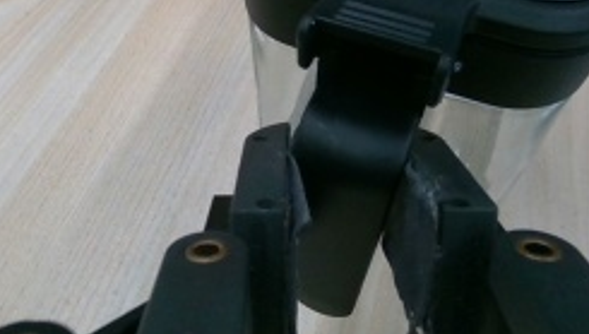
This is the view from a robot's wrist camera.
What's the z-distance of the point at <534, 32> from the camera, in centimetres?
It's about 7.3 centimetres away.
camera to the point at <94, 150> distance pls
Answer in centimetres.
Depth: 17.6 centimetres.
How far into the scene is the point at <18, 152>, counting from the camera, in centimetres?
17.6 centimetres or so.
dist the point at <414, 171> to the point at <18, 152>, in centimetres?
14.7 centimetres or so.
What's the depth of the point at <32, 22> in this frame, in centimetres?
Roughly 21.1 centimetres.
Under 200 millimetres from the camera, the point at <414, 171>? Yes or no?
Yes.
